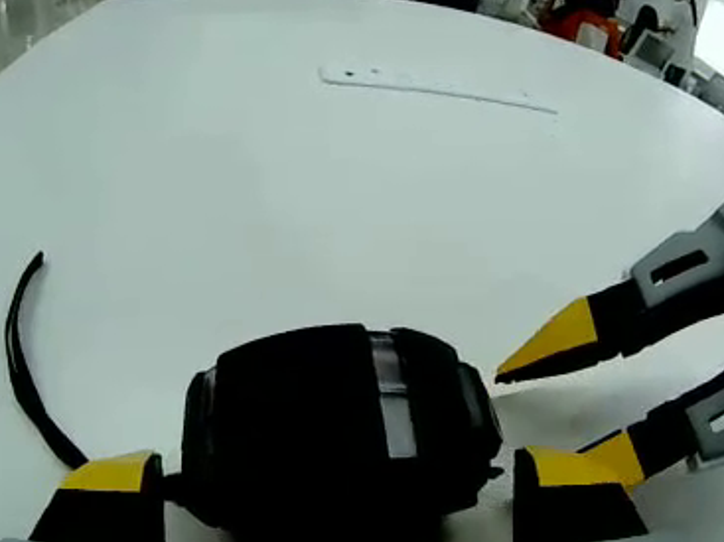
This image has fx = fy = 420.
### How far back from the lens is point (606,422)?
17.7 centimetres.

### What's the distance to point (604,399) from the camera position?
18.8 centimetres.

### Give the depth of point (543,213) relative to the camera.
29.2 centimetres.

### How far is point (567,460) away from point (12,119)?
47.4 centimetres.

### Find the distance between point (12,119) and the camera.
27.9 centimetres.

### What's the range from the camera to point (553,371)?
15.9 centimetres.

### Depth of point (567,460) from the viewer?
8.7 centimetres.

